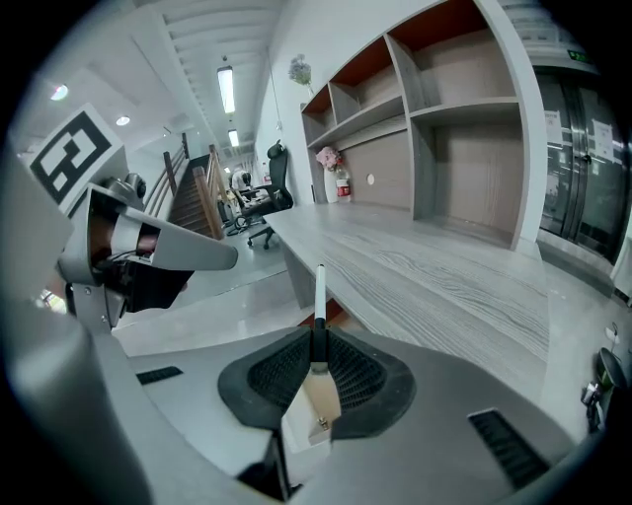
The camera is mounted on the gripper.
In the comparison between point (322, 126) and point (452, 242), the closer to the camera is point (452, 242).
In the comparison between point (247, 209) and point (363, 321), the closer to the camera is point (363, 321).
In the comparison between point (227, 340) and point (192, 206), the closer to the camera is point (227, 340).
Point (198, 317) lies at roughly 94 cm from the camera.
